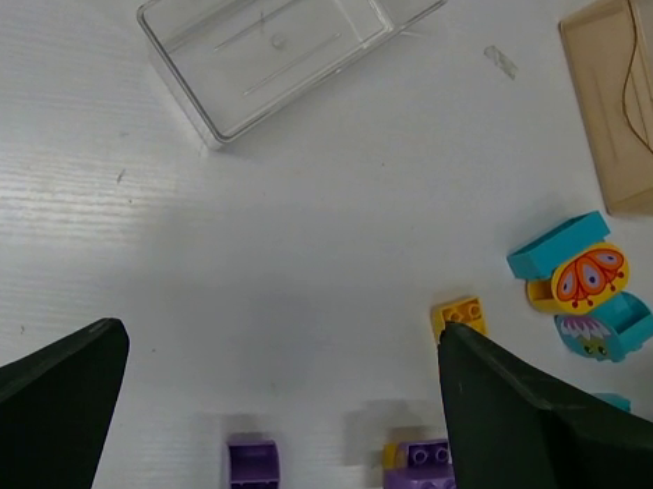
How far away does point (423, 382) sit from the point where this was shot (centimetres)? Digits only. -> 39.9
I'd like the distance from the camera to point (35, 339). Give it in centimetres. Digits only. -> 32.2
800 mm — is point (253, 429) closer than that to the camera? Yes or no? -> Yes.
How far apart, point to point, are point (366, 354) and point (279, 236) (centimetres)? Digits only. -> 10.4
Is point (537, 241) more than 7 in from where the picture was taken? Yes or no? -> Yes.
